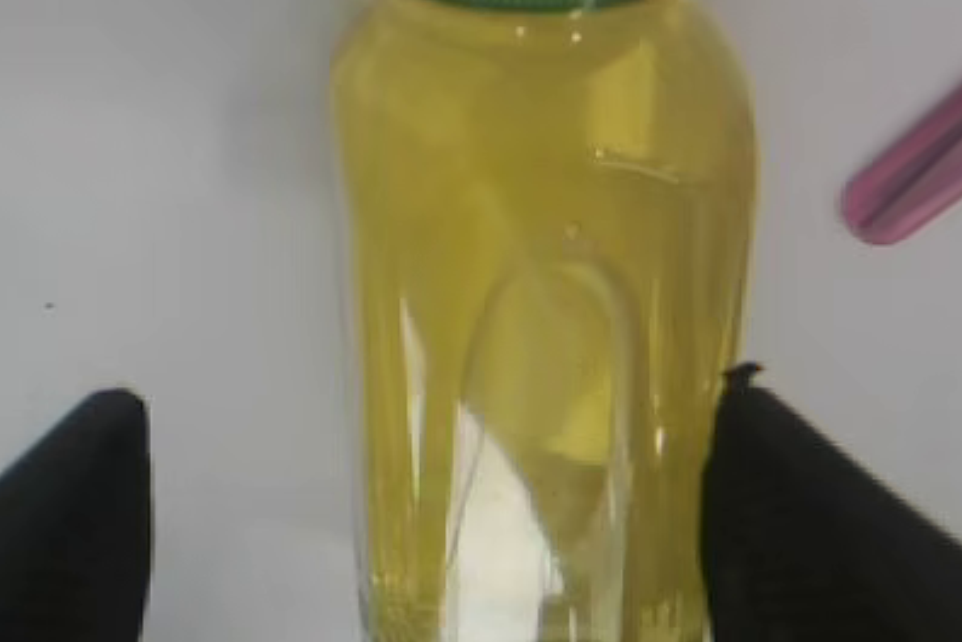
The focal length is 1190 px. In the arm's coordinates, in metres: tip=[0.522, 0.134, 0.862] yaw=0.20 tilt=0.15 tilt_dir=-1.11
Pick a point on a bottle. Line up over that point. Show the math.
Bottle: pixel (544, 115)
Spot straight below the gripper: (414, 231)
Offset right in the image: about 0.017 m
Offset up in the image: about 0.017 m
Image right, in the arm's axes = (cos(yaw), sin(yaw)) = (cos(0.20), sin(0.20)) = (0.980, 0.199)
Image up, in the arm's axes = (-sin(yaw), cos(yaw)) = (-0.199, 0.980)
Move = offset right * image right + offset up * image up = 0.017 * (0.980, 0.199) + 0.017 * (-0.199, 0.980) = (0.013, 0.020) m
New position = tip + move = (0.522, 0.134) + (0.013, 0.020) = (0.535, 0.154) m
Distance to move = sqrt(0.013^2 + 0.020^2) = 0.024 m
Lined up before the move (within 0.02 m)? 0.024 >= 0.02, so no
